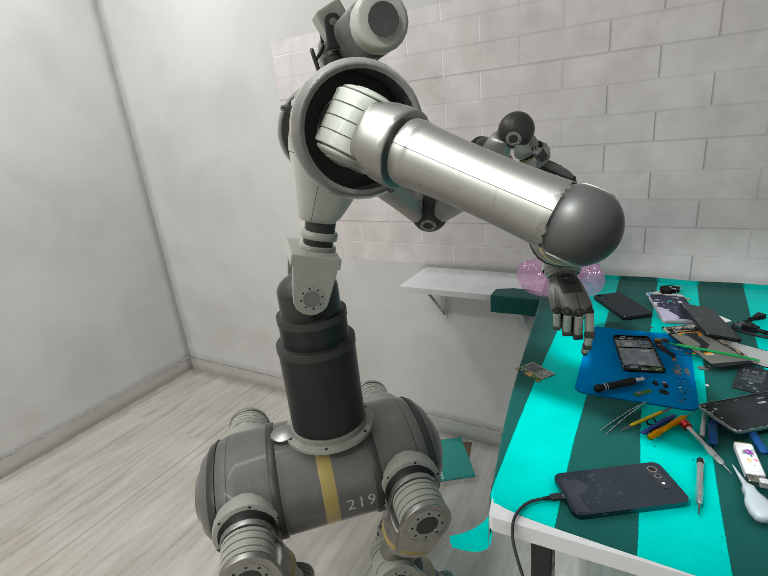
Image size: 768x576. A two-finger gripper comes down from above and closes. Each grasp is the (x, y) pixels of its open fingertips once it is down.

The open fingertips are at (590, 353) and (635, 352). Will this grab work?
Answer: No

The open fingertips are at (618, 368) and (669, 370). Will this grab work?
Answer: Yes

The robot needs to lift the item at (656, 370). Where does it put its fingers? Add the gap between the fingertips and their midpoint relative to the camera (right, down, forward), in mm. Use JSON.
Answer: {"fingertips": [[615, 359], [665, 362]], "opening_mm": 88, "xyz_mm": [507, 145, 940]}

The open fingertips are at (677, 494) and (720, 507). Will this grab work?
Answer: No

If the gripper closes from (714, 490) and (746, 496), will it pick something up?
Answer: No

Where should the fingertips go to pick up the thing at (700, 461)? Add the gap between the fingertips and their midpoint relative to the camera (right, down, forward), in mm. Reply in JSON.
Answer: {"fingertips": [[686, 482], [710, 488]], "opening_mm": 26, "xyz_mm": [421, 264, 636]}

